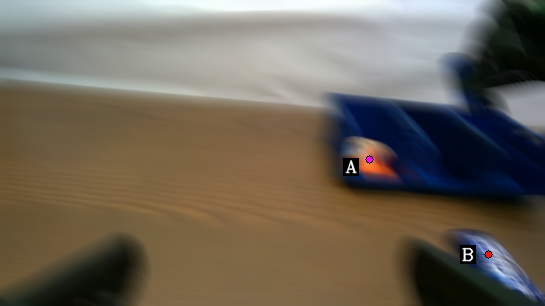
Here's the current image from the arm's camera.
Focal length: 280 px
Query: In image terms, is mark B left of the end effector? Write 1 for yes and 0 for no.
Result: 0
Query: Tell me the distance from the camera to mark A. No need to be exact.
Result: Roughly 39cm.
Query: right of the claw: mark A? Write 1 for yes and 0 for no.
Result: 1
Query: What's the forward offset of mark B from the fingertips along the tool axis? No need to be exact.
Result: Roughly 15cm.
